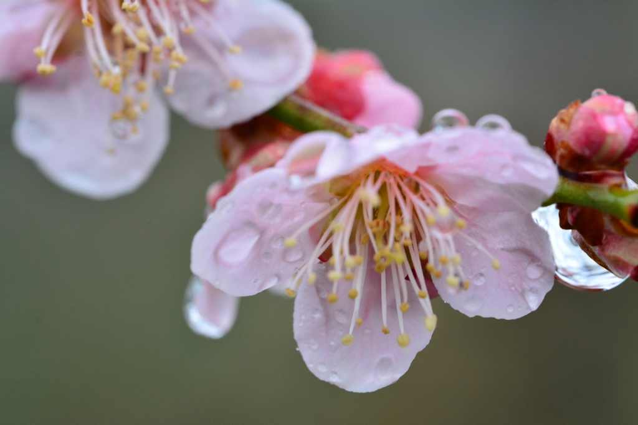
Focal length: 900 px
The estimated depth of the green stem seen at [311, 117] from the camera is 3 inches.
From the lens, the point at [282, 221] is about 2 inches away.
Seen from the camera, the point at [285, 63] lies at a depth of 3 inches.
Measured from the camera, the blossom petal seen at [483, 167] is 2 inches away.
